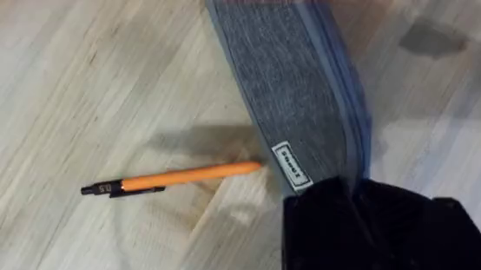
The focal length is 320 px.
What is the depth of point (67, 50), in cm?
26.4
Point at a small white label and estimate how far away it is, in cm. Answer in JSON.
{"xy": [299, 181], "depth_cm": 22.4}
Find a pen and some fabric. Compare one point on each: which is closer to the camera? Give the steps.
Pen: at (151, 183), depth ≈ 25.8 cm
Fabric: at (282, 44), depth ≈ 20.7 cm
Depths: 20.7 < 25.8
Closer: fabric
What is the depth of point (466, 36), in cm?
29.1
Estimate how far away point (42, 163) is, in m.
0.260
